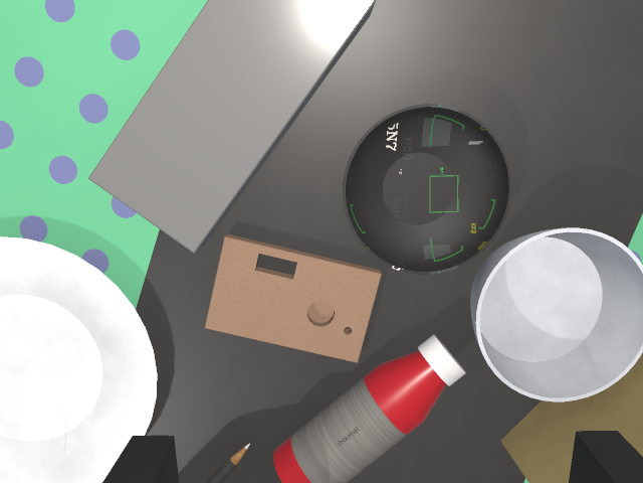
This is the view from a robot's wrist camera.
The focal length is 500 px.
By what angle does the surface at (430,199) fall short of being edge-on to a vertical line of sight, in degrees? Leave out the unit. 90
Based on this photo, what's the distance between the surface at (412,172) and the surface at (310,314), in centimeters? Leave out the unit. 11.1
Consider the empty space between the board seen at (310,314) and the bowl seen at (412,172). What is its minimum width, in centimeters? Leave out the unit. 1.1
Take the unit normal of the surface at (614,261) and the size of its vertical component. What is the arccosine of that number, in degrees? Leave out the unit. 77
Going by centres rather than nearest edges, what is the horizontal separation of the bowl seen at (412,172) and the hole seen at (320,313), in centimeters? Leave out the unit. 9.9
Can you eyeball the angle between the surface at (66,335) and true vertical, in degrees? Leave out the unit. 90
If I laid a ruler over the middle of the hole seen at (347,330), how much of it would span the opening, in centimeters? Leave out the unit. 0.5
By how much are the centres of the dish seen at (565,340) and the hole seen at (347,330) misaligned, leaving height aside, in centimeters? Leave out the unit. 12.4
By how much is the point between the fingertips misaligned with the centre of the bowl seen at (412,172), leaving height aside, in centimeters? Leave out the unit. 7.1
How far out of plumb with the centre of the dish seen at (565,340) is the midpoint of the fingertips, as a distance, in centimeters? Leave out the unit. 13.4
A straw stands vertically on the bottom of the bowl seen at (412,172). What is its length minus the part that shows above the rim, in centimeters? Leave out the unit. 2.5
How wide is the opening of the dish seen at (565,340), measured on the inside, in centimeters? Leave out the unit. 9.9
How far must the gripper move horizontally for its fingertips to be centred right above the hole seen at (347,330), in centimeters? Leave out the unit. 4.4
